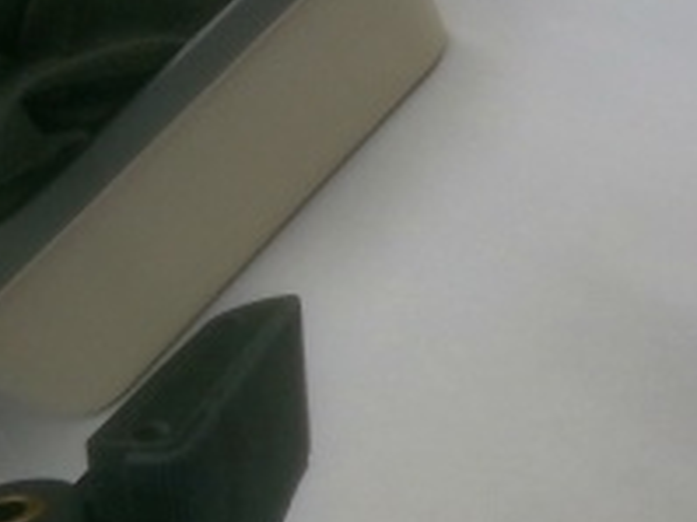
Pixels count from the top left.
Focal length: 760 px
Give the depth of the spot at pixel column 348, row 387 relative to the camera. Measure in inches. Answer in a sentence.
Measured from the camera, the spot at pixel column 348, row 387 is 11.0 in away.
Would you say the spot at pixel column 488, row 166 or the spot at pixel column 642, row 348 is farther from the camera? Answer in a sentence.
Between the spot at pixel column 488, row 166 and the spot at pixel column 642, row 348, the object deeper in the scene is the spot at pixel column 488, row 166.
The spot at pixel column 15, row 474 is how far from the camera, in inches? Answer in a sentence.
The distance from the camera to the spot at pixel column 15, row 474 is 13.5 in.
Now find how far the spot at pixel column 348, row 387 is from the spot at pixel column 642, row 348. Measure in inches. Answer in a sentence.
The actual distance between the spot at pixel column 642, row 348 and the spot at pixel column 348, row 387 is close to 4.2 in.
